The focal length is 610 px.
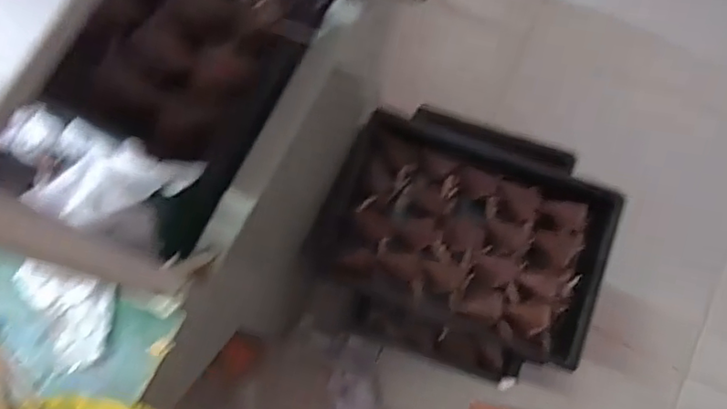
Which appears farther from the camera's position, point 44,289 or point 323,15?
point 323,15

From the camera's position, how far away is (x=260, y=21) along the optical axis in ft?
2.22

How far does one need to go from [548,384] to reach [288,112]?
3.239 feet

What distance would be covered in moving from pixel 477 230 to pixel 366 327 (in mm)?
262

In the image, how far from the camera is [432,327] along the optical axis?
105.3 cm

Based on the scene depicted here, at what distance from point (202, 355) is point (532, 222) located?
570mm

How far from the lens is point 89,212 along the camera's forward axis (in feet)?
1.68

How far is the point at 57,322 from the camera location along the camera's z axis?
1.921ft

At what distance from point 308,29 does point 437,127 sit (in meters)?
0.51

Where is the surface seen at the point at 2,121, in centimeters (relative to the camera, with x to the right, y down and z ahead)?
(-16.7, -3.8, 28.1)

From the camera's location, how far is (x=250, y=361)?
1121mm

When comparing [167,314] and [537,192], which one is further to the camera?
[537,192]

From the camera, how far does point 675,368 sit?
1.23 metres

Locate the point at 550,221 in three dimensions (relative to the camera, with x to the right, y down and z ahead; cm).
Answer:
(31.0, 2.8, 101.0)

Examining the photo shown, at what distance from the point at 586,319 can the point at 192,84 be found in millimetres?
679

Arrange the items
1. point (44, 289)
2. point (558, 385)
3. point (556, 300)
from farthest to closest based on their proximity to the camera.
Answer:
point (558, 385) > point (556, 300) > point (44, 289)

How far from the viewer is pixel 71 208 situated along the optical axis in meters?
0.51

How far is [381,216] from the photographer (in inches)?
40.23

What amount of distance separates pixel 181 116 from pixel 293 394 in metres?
0.70

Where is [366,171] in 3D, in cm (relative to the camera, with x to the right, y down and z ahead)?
(0.5, -5.6, 102.4)

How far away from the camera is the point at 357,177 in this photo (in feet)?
3.34

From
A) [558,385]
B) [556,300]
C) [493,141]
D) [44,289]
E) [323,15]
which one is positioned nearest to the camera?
[44,289]

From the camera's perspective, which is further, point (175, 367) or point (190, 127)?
point (175, 367)
